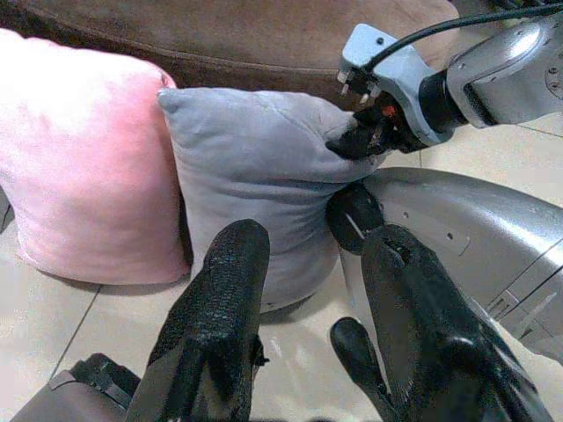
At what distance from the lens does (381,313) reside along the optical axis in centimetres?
8.4

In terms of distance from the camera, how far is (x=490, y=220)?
27.2cm

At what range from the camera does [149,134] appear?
38.2cm

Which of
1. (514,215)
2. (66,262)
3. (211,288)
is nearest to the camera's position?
(211,288)

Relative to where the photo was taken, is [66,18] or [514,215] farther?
[66,18]

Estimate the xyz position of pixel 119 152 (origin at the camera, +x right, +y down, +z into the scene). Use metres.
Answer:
(-0.179, -0.063, 0.385)

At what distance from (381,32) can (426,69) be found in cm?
4.8

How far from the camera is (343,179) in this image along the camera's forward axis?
38.6 centimetres

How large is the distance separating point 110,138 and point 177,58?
0.119m

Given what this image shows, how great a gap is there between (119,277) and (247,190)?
329 millimetres

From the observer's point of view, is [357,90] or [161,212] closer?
[357,90]

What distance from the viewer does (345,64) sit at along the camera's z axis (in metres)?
0.286

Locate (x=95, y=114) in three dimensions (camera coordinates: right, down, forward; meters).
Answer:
(-0.193, -0.098, 0.363)

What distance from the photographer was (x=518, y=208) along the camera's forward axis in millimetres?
271

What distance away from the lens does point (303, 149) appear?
34.9cm

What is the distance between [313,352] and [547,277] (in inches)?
18.03

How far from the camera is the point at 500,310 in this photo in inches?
10.79

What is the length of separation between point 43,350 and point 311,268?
1.460 feet

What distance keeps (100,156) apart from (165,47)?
0.469 feet

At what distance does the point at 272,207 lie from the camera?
38.8 centimetres

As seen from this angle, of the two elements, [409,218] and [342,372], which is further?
[342,372]

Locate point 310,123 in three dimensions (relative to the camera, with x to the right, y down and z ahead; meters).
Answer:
(0.025, -0.084, 0.345)

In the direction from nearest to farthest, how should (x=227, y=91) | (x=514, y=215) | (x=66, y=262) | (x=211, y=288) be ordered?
(x=211, y=288) → (x=514, y=215) → (x=227, y=91) → (x=66, y=262)
